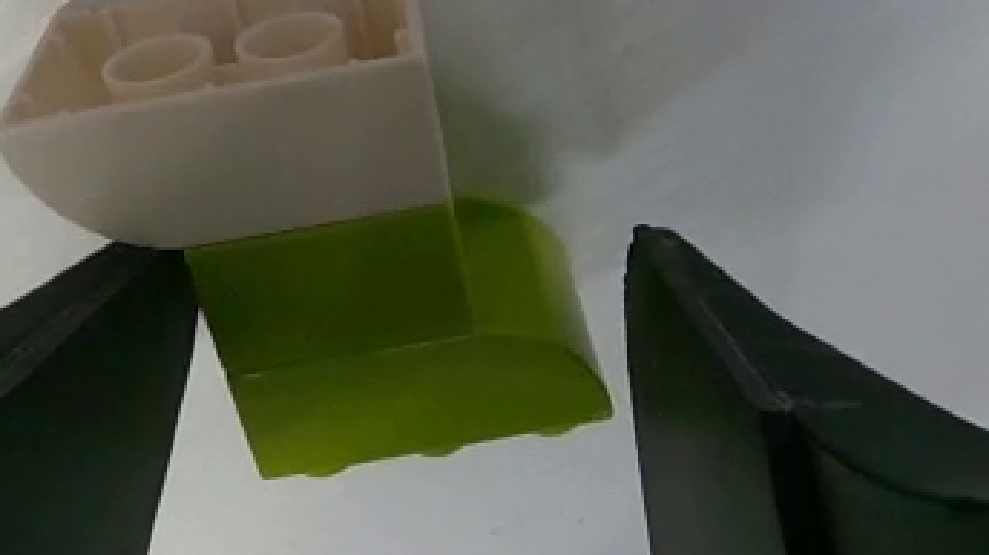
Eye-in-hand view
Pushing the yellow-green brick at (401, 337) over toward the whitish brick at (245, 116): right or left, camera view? left
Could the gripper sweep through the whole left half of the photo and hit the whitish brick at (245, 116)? yes
